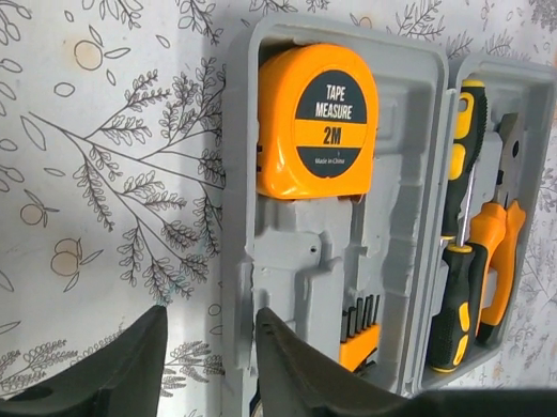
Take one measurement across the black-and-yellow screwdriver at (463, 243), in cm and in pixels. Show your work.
Real size ≈ 17.5 cm
Opposite edges: (448, 371), (483, 82)
Size in pixels = sqrt((483 - 448)^2 + (371 - 82)^2) = 291 px
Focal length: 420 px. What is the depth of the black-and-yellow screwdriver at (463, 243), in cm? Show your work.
Distance from the camera = focal length * real size / size in pixels = 420 * 17.5 / 291 = 25.3 cm
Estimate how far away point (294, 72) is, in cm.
14.4
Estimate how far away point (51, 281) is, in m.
0.144
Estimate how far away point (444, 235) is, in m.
0.231
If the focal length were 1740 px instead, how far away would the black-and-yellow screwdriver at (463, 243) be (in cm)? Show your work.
Distance from the camera = focal length * real size / size in pixels = 1740 * 17.5 / 291 = 104.6 cm
